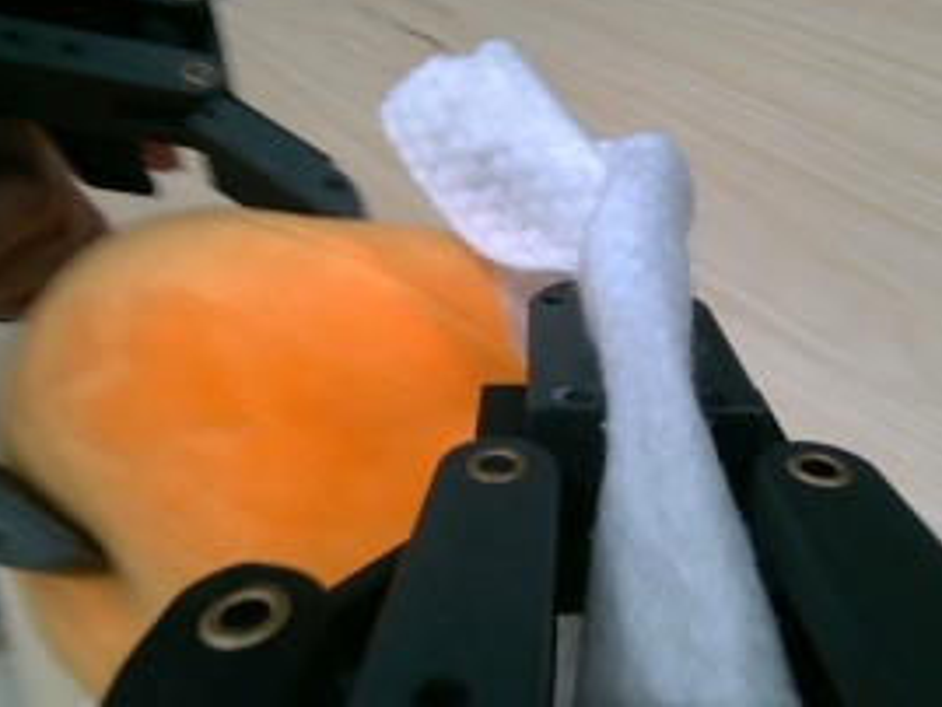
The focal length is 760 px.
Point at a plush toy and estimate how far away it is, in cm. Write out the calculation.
Pixel: (246, 393)
Edges: (45, 493), (499, 280)
Span in pixels = sqrt((499 - 45)^2 + (493 - 280)^2) = 501 px
Actual span ≈ 7.4 cm
Depth = focal length * actual span / span in pixels = 760 * 7.4 / 501 = 11.2 cm
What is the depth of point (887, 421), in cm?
20.6
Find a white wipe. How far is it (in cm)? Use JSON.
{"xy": [635, 271], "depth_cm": 8.6}
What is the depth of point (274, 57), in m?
0.423
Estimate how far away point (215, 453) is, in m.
0.102
